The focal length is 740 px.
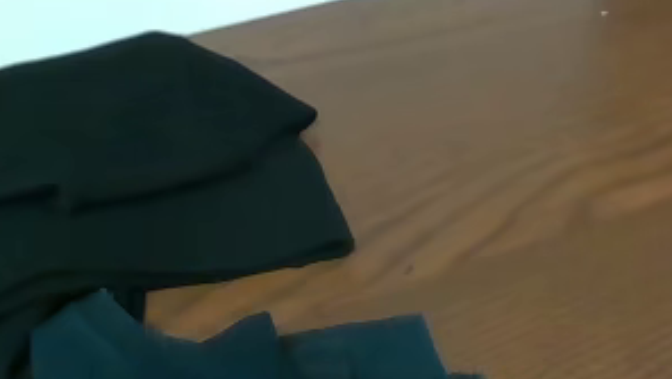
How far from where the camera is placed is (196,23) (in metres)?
0.577

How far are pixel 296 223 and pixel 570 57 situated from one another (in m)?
0.253

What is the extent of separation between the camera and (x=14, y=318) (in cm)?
29.7

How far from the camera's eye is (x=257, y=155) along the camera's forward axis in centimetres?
40.3

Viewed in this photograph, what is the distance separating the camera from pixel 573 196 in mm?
385

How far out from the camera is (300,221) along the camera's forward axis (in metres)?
0.363

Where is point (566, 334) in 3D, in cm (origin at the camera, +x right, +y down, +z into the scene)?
(9.1, 5.8, 30.8)

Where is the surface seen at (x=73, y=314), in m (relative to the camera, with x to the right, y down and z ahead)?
(-0.109, 0.052, 0.295)

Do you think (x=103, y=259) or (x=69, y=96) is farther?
(x=69, y=96)

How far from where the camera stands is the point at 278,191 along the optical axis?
38.0cm

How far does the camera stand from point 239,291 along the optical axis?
332mm

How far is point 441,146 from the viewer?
16.89 inches

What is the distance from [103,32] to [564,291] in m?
0.388

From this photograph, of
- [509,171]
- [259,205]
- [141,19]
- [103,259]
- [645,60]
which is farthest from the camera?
[141,19]

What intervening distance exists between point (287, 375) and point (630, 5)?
442mm

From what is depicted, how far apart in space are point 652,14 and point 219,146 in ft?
1.143

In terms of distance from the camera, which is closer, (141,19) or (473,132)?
(473,132)

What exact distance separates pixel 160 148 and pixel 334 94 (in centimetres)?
14.1

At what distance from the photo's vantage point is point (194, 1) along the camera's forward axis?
567mm

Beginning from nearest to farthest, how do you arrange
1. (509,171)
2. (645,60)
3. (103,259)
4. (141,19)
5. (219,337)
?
(219,337), (103,259), (509,171), (645,60), (141,19)

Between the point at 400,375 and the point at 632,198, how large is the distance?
168 mm

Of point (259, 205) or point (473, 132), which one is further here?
point (473, 132)

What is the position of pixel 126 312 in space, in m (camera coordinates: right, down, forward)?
(-0.089, 0.052, 0.301)
